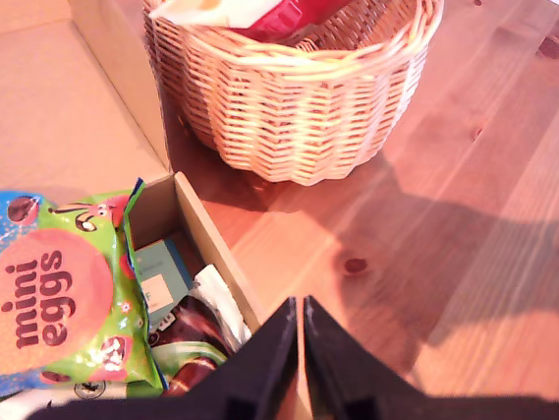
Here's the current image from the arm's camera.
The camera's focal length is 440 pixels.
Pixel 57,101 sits 0.28 metres from the camera.
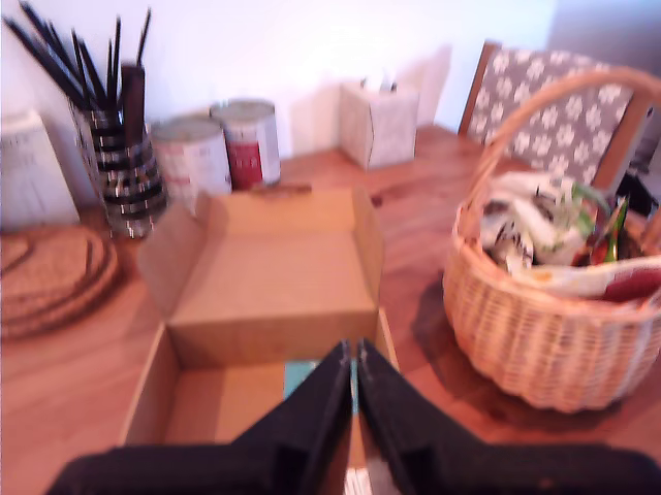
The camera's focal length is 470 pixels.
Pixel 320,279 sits 0.47 metres from the camera.
